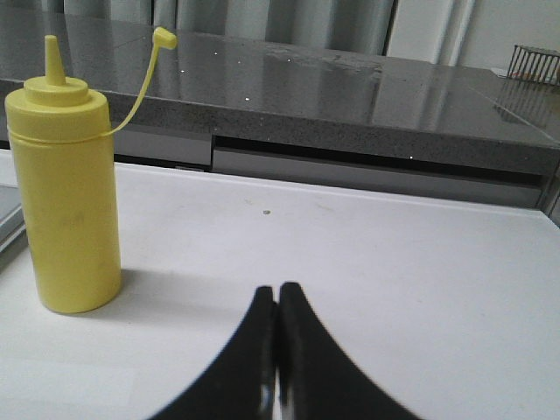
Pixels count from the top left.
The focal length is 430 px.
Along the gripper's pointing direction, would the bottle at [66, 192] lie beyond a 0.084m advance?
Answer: yep
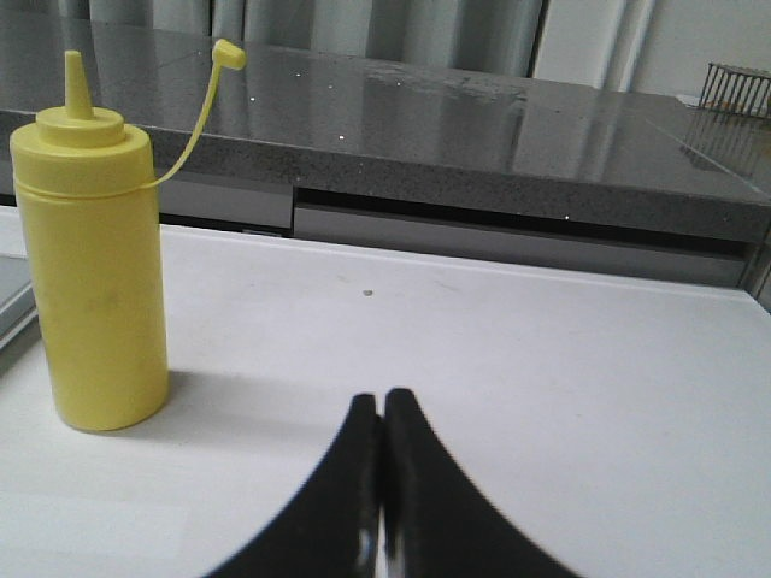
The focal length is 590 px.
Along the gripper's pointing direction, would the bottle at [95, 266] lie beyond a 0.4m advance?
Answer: nope
